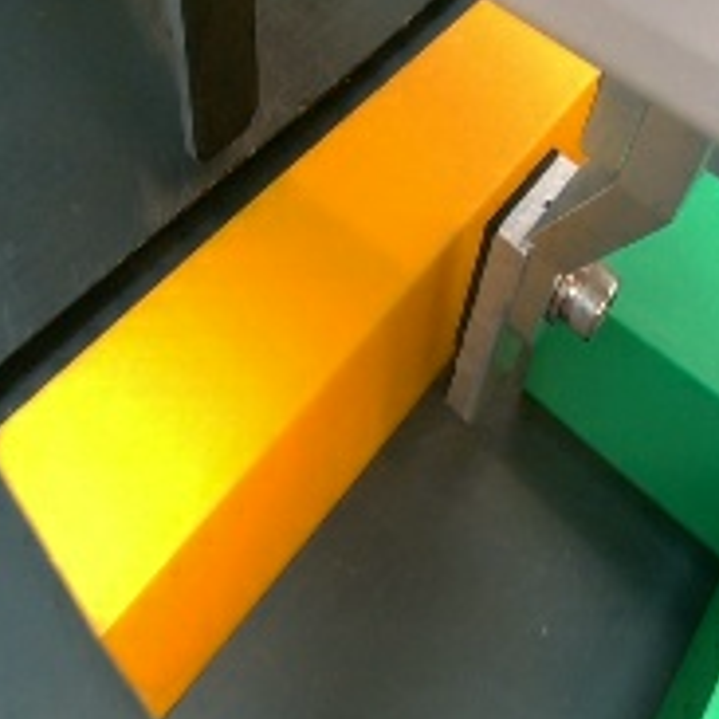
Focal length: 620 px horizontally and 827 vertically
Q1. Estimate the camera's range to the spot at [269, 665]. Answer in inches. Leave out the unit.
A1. 4.7

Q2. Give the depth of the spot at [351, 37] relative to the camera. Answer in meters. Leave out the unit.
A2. 0.204

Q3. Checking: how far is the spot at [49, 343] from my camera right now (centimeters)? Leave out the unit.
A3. 15.6

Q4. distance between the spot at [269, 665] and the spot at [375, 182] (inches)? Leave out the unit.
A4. 3.1

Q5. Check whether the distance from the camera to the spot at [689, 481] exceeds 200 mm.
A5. no

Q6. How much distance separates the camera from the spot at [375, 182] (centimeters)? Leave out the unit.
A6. 13.4

